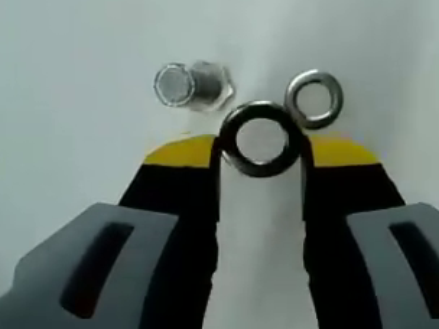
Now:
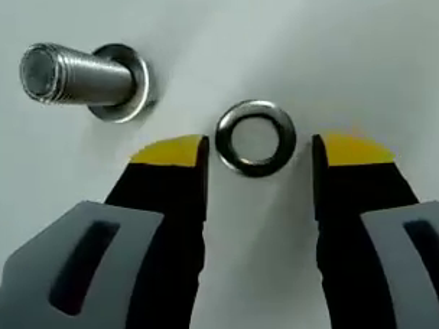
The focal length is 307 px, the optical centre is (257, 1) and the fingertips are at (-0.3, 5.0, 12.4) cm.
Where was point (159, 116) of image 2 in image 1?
[239, 103]
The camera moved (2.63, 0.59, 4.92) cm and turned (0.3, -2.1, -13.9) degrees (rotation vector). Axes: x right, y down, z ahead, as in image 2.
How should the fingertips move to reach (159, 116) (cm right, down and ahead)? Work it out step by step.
Same point in image 1: (239, 103)
Lens distortion: too large to triangulate
Depth by eye: about 13.2 cm
Right of the camera: about -4.6 cm
Down from the camera: about 5.4 cm
Offset = (right, down, depth) - fingertips = (-4.6, 5.4, 13.2) - (-0.3, 5.0, 12.4) = (-4.3, 0.4, 0.8) cm
Between the fingers? maybe
